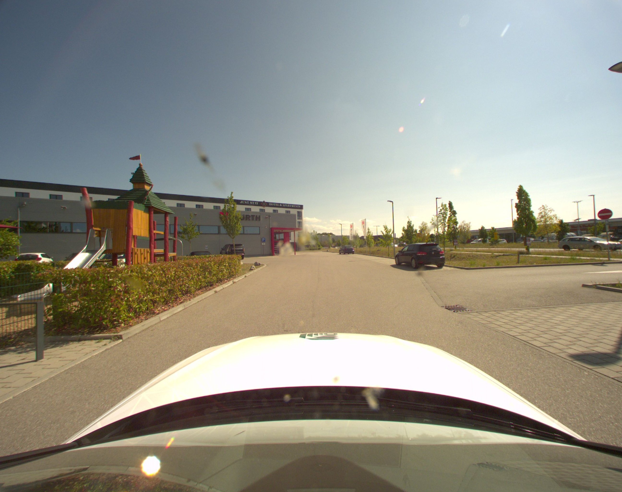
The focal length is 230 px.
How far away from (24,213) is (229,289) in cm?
2912

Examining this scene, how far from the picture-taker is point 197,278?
724 cm

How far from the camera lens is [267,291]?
307 inches

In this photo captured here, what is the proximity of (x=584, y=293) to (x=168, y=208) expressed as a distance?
49.6 feet

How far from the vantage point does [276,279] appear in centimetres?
1074

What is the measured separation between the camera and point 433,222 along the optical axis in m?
22.5

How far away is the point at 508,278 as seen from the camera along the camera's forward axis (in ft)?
29.1

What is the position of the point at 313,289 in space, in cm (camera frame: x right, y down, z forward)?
(-8, 153, 808)

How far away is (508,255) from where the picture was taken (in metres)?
19.9

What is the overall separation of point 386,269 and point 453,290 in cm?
620

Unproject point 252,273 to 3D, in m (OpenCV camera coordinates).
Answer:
(-3.65, 1.63, 13.44)

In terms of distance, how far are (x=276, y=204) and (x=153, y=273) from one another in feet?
215

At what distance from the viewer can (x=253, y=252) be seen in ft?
114

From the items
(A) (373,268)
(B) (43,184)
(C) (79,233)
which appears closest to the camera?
(A) (373,268)

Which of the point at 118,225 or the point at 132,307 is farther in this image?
the point at 118,225

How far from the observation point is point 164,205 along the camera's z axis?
10962 millimetres

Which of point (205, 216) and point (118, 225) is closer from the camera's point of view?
point (118, 225)

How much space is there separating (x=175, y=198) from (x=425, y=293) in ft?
202

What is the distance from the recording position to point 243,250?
2785cm

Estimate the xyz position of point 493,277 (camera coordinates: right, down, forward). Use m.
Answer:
(7.00, 1.28, 9.15)

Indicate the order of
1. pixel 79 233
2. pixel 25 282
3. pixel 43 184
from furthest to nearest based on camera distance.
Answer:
pixel 43 184
pixel 79 233
pixel 25 282

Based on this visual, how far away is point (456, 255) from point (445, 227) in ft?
17.5

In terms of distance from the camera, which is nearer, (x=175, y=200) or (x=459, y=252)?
(x=459, y=252)
